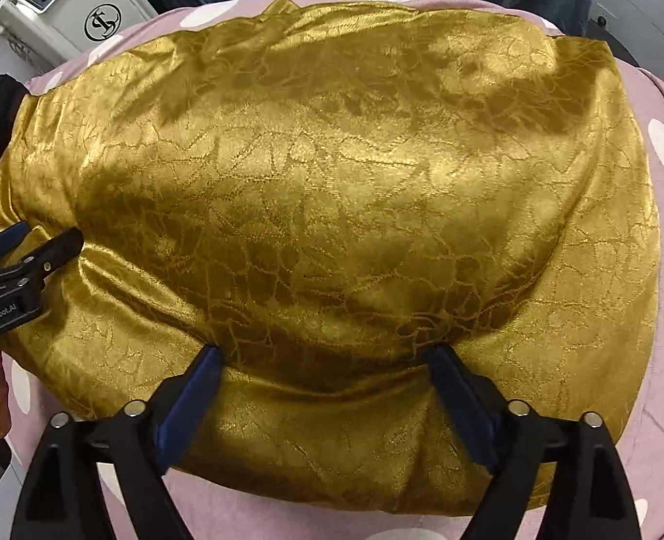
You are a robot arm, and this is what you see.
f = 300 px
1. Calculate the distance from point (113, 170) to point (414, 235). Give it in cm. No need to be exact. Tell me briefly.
Point (113, 170) and point (414, 235) are 15 cm apart.
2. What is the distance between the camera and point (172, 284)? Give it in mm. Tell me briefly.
From the viewpoint of this photo, point (172, 284) is 117 mm away.
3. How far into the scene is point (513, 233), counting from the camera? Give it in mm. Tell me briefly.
The distance between the lens and point (513, 233) is 104 mm.
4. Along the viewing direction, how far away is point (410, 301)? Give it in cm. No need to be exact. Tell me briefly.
In camera coordinates, point (410, 301) has a depth of 11 cm.
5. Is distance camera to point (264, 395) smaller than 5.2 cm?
no
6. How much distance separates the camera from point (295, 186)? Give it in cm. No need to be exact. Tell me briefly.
The z-distance from the camera to point (295, 186) is 11 cm.
